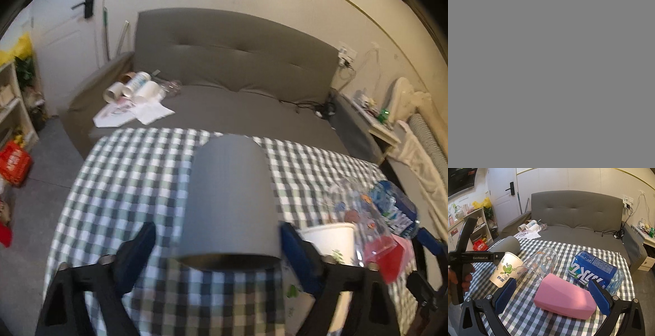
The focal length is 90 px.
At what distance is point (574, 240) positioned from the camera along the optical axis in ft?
2.412

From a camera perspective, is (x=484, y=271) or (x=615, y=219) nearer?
(x=484, y=271)

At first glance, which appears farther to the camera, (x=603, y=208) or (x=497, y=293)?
(x=603, y=208)

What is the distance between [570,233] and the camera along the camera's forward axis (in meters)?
0.855

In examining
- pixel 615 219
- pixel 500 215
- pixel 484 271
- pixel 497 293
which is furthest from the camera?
pixel 500 215

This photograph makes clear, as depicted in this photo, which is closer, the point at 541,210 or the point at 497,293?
the point at 497,293

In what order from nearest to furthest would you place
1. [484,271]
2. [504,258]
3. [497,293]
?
[497,293] → [504,258] → [484,271]

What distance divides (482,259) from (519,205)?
4.095 feet

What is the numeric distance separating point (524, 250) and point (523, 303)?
202 mm

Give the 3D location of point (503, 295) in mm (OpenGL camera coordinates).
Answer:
(-48, -43, -67)

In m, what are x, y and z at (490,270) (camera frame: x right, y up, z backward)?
(-0.210, -0.062, -0.238)

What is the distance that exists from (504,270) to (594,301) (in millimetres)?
182

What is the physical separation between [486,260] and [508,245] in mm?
101

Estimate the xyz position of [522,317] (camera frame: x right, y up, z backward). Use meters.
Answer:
(-0.058, -0.131, -0.130)

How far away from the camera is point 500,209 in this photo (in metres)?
1.420

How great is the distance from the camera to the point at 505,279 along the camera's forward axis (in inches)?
6.22

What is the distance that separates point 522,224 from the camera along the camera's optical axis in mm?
996

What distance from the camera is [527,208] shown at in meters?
1.199

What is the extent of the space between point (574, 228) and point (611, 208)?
20.73 inches

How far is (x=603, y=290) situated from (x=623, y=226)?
3.369 feet

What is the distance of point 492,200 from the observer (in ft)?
4.388

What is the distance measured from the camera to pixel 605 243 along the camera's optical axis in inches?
26.17

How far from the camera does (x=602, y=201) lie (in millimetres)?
706
